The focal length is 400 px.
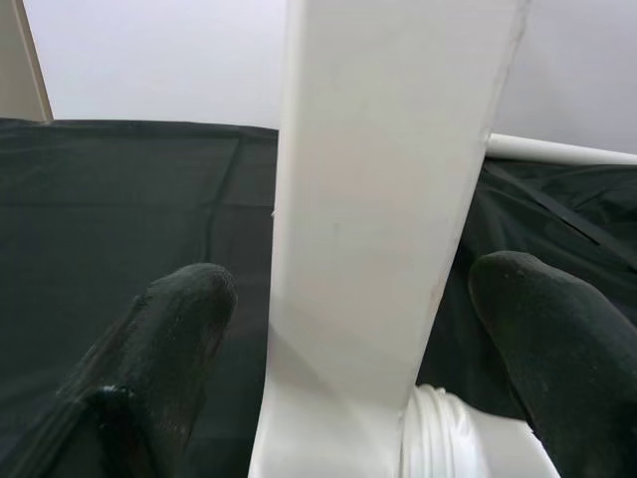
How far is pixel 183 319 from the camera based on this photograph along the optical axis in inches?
2.85

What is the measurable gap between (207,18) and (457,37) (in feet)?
1.82

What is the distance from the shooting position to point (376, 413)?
10.2cm

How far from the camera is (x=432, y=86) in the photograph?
0.07 meters

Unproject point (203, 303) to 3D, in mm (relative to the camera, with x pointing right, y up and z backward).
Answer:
(-23, -14, -80)

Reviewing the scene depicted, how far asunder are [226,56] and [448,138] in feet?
1.79

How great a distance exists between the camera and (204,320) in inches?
3.12

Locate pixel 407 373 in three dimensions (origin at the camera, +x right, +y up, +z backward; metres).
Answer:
(0.022, -0.034, -0.097)

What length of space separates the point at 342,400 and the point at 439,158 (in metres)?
0.06

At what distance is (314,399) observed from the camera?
10.2 centimetres

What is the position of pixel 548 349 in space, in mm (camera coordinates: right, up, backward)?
(41, -21, -70)

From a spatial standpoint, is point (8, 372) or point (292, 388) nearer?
point (292, 388)

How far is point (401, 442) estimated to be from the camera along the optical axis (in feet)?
0.35

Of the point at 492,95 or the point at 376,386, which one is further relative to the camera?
the point at 376,386

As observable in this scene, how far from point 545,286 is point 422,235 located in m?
0.03

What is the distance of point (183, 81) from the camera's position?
1.833ft

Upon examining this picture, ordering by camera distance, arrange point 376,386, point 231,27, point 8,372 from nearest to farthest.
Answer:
1. point 376,386
2. point 8,372
3. point 231,27

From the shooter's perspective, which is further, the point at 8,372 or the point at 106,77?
the point at 106,77

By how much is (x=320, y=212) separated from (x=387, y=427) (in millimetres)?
61

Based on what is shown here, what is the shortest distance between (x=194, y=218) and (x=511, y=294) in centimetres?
30.7

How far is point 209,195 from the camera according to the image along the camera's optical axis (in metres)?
0.39

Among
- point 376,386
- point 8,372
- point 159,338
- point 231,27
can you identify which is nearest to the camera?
point 159,338

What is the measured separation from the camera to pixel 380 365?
95 millimetres
